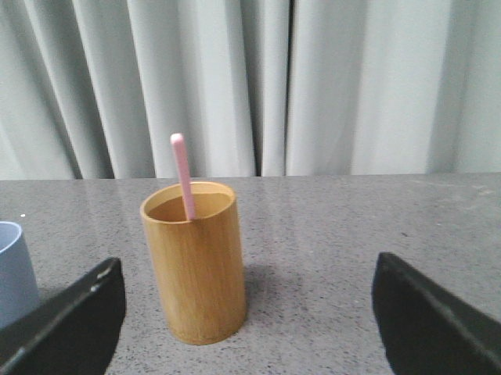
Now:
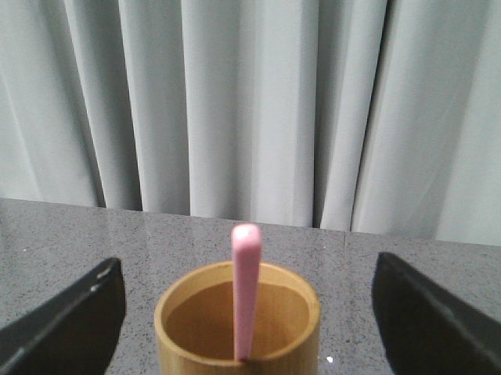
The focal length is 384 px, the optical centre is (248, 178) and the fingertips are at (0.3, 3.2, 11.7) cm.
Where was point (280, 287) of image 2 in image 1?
[215, 194]
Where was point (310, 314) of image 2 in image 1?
[230, 200]
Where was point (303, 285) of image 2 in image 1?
[227, 189]
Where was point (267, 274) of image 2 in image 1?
[207, 188]
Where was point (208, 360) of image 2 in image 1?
[172, 222]
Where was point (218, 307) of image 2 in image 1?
[179, 208]
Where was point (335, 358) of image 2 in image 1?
[266, 252]
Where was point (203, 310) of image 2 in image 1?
[171, 210]
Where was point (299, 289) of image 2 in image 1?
[225, 191]
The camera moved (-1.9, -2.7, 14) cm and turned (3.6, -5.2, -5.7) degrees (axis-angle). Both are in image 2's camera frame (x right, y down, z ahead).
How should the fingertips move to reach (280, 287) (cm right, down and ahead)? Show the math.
Match in image 1: (215, 194)
Lens distortion: small
Corrected for the turn = (215, 194) rotated by (-3.6, 5.2, 5.7) degrees = (247, 216)
Parallax in y = 216 − 287 = -71 px
Pixels from centre = 216 − 178 = 38 px
Depth = (focal length × move down − pixels from centre × move ahead) / parallax = (384 × (-2.7) − 38 × 14) / (-71) = (-1036.8 − 532) / (-71) = -1568.8 / (-71) = 22.1 cm
Right of the camera = (x − centre x) × depth / focal length = (280 − 248) × 22.1 / 384 = 1.8 cm
Down from the camera = (y − centre y) × depth / focal length = (287 − 178) × 22.1 / 384 = 6.3 cm
Offset = (right, down, depth) − fingertips = (1.8, 6.3, 22.1) − (0.3, 3.2, 11.7) = (1.5, 3.1, 10.4) cm
Between the fingers? no
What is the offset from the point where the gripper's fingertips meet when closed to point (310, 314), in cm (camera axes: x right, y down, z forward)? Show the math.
Match in image 1: (230, 200)
Lens distortion: small
Corrected for the turn = (230, 200) rotated by (-3.6, 5.2, 5.7) degrees = (262, 224)
Parallax in y = 224 − 314 = -90 px
Pixels from centre = 224 − 178 = 46 px
Depth = (focal length × move down − pixels from centre × move ahead) / parallax = (384 × (-2.7) − 46 × 14) / (-90) = (-1036.8 − 644) / (-90) = -1680.8 / (-90) = 18.7 cm
Right of the camera = (x − centre x) × depth / focal length = (310 − 248) × 18.7 / 384 = 3.0 cm
Down from the camera = (y − centre y) × depth / focal length = (314 − 178) × 18.7 / 384 = 6.6 cm
Offset = (right, down, depth) − fingertips = (3.0, 6.6, 18.7) − (0.3, 3.2, 11.7) = (2.7, 3.4, 7.0) cm
Between the fingers? no
